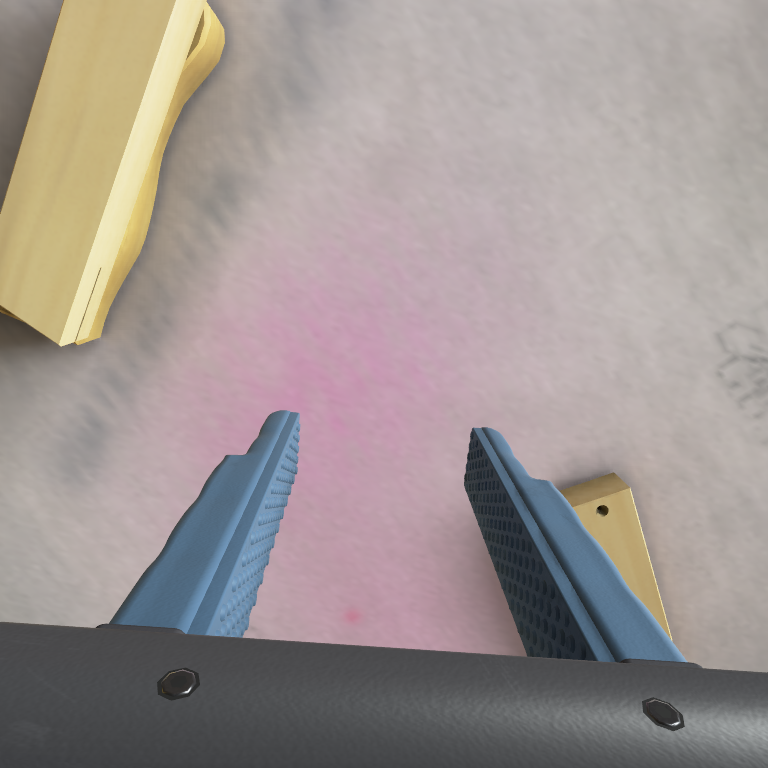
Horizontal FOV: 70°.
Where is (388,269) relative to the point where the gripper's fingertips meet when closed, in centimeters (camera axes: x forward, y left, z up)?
(6.5, -0.2, 8.1)

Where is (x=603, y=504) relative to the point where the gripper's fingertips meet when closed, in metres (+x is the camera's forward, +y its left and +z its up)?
(0.076, -0.113, -0.037)

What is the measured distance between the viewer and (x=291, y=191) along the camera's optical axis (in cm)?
26.1

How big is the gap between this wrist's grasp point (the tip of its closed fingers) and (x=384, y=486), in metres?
0.099

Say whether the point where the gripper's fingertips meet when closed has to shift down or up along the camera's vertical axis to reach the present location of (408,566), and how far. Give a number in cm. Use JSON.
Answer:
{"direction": "down", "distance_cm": 7.9}

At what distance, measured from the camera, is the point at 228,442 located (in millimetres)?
292

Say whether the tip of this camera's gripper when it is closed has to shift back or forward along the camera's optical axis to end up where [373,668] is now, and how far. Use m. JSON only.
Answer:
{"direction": "back", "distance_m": 0.137}

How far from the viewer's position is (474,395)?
0.947 feet

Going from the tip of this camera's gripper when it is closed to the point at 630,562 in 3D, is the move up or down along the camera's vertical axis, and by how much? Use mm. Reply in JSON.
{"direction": "down", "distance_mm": 70}

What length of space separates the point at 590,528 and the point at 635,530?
0.078 ft

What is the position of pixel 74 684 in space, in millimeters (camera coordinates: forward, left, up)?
(63, 36, -34)

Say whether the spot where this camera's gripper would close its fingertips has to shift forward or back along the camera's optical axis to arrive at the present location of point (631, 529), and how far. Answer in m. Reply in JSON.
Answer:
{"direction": "forward", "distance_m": 0.080}

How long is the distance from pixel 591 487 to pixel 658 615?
81mm

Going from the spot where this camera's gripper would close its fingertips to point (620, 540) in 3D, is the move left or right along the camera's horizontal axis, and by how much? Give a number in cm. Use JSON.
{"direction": "right", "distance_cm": 12.4}

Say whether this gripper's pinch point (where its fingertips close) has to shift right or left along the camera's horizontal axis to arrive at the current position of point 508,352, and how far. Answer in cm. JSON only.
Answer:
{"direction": "right", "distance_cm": 6.4}

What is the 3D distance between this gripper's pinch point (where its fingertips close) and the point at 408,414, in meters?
0.085

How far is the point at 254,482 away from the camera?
14.1 cm

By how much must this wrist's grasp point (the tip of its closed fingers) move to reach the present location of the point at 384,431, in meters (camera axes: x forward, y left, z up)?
(0.086, 0.000, -0.001)

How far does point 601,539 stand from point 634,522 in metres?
0.019

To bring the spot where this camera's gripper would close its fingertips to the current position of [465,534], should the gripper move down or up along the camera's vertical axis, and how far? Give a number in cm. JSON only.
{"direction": "down", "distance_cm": 6.0}
